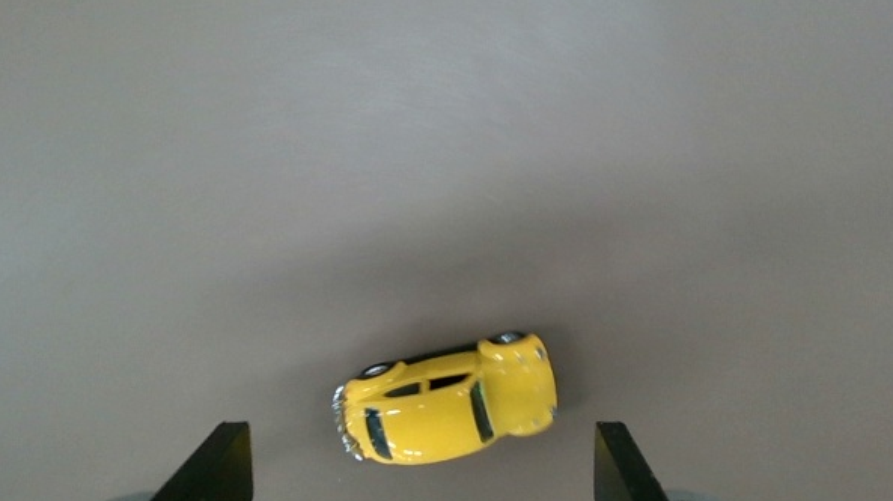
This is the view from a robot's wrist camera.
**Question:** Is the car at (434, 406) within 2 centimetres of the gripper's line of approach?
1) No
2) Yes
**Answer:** 1

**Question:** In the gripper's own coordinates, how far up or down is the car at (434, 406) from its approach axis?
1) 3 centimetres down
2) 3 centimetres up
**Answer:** 1

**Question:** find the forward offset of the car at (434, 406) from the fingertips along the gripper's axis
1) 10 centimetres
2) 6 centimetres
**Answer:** 1

